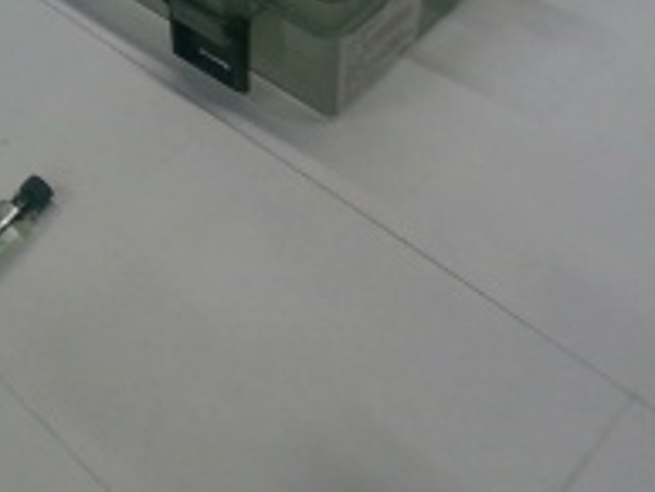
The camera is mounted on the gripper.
1. What's the camera's distance to the spot at <456, 307> (meters)? Number only.
0.181
2. How far is the spot at <527, 425> from me, looking through this camera (meters)? Number only.
0.166
3. Please determine how far apart the spot at <361, 334> and the spot at <347, 385> are. I need it in meters. Number only.
0.013
4. What's the distance from my viewpoint to the spot at <347, 385> (meters)? Number only.
0.170
